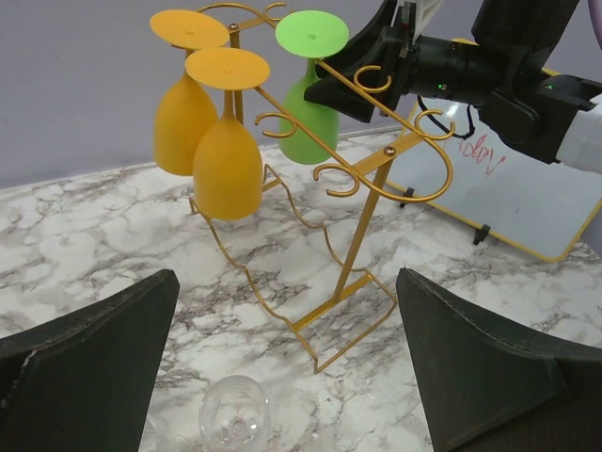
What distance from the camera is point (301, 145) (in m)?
0.455

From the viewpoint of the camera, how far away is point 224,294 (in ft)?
1.855

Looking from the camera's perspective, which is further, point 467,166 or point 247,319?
point 467,166

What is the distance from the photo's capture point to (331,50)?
36.3 cm

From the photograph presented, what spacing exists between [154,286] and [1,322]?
53.6 centimetres

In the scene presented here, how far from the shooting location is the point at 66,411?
0.261 feet

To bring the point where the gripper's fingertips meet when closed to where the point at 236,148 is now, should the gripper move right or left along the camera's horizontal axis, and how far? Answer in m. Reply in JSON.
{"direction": "left", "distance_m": 0.063}

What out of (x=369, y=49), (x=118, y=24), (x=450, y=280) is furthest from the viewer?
(x=450, y=280)

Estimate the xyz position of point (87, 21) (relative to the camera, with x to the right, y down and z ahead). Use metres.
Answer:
(-0.295, -0.285, 0.497)

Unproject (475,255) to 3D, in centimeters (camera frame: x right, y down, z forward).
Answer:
(30.9, 4.5, 66.2)

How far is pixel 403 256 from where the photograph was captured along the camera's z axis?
0.644 metres

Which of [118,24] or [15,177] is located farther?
[15,177]

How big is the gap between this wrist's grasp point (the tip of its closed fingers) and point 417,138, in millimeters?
211

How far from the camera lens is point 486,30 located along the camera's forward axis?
324 millimetres

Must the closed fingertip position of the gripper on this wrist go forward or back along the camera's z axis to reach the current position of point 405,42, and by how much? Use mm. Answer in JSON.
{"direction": "forward", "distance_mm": 181}

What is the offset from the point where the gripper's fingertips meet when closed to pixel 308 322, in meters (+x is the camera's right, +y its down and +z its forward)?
(0.013, 0.118, 0.400)

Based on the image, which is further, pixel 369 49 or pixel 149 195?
pixel 149 195

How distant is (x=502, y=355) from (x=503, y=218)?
2.180 feet

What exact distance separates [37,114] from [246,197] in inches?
16.29

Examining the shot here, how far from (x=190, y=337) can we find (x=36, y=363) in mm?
479

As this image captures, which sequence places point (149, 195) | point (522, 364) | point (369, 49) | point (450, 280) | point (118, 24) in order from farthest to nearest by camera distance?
point (149, 195) → point (450, 280) → point (118, 24) → point (369, 49) → point (522, 364)

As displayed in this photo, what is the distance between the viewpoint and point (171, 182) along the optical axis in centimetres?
69.0

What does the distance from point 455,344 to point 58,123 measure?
696 mm

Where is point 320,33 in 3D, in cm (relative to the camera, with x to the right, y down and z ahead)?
(1.6, -20.0, 37.3)

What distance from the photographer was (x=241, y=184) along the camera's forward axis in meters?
0.399

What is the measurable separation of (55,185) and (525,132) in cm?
72.5

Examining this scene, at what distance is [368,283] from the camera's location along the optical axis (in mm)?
603
